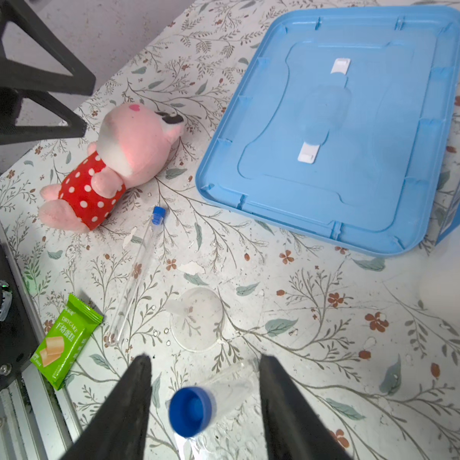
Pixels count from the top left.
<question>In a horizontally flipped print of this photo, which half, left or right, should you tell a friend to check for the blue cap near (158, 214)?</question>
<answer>right</answer>
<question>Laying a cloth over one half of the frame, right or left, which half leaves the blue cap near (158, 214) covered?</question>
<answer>left</answer>
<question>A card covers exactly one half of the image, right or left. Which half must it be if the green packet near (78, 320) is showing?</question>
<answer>right</answer>
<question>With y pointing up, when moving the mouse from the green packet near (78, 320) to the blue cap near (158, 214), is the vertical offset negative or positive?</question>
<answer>positive</answer>
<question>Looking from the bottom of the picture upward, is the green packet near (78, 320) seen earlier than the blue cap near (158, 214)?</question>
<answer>yes</answer>
